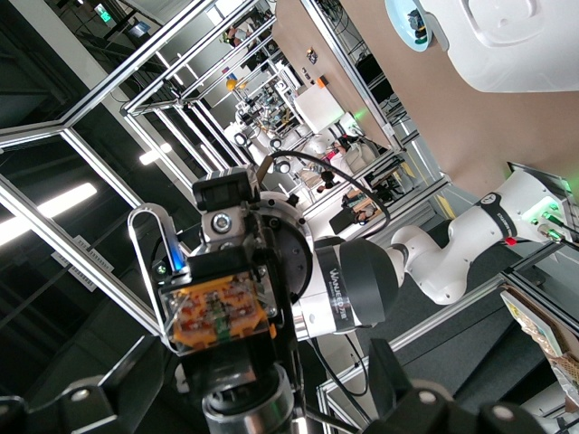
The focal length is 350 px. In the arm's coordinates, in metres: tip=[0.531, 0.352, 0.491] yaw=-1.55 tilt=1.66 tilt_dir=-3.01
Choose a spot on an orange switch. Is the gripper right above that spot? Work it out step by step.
Orange switch: at (220, 311)
Where the gripper would land: (272, 342)
Offset right in the image ~ -0.041 m
Offset up in the image ~ 0.040 m
Image right, in the arm's axes = (cos(yaw), sin(yaw)) = (cos(-1.55), sin(-1.55)) = (0.021, -1.000)
Image up, in the arm's axes = (-sin(yaw), cos(yaw)) = (1.000, 0.021)
Move = offset right * image right + offset up * image up = -0.041 * (0.021, -1.000) + 0.040 * (1.000, 0.021) = (0.039, 0.042) m
New position = tip + move = (0.531, 0.352) + (0.039, 0.042) = (0.570, 0.394) m
Length of the move = sqrt(0.039**2 + 0.042**2) = 0.057 m
Lined up (within 0.02 m)? 0.057 >= 0.02, so no
